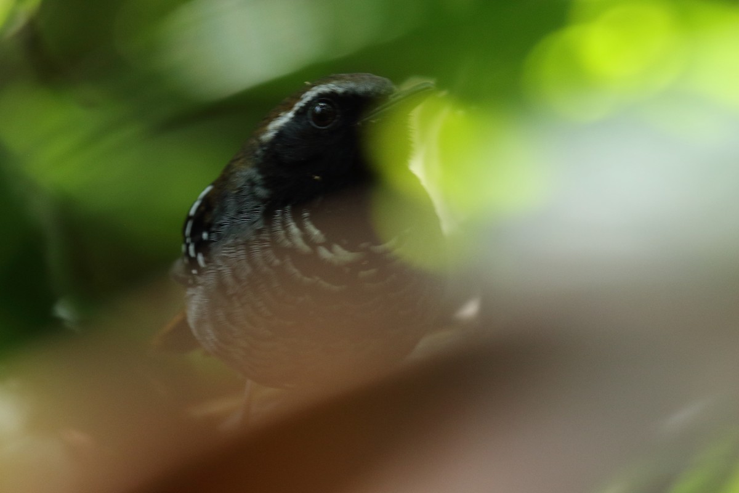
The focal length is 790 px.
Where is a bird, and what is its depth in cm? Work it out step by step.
Position in the image: (315, 241)
Endpoints: (266, 386), (371, 75)
Apparent size = √((371 − 266)² + (386 − 75)²) = 328 px
True size ≈ 7.2 cm
Depth = focal length × true size / apparent size = 790 × 7.2 / 328 = 17.3 cm
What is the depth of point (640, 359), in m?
0.14
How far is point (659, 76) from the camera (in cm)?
11.9
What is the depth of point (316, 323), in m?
0.17
